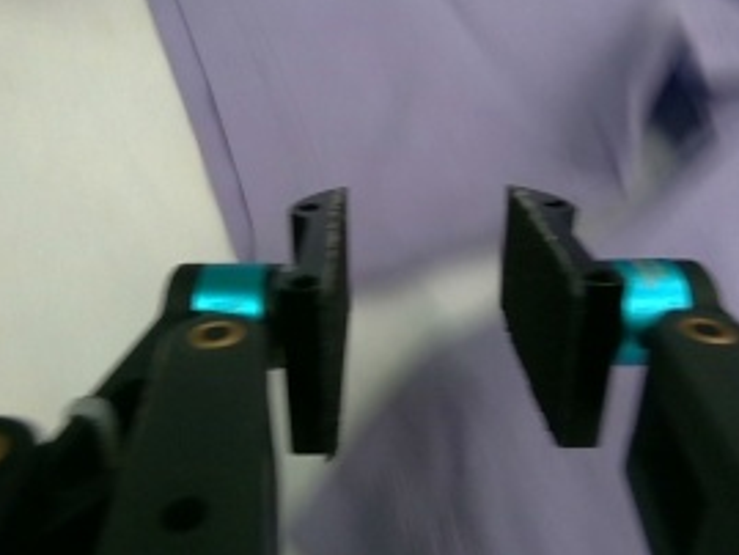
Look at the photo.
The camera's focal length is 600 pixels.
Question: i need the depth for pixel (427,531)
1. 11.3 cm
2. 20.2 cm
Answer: 1.

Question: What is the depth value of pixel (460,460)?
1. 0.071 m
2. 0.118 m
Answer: 2.

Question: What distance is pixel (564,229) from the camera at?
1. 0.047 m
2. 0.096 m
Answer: 2.

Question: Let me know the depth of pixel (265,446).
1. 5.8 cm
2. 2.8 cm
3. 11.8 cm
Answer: 1.

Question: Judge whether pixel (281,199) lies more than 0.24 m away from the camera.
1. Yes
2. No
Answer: 2.

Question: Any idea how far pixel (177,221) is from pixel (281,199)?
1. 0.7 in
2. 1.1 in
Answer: 2.

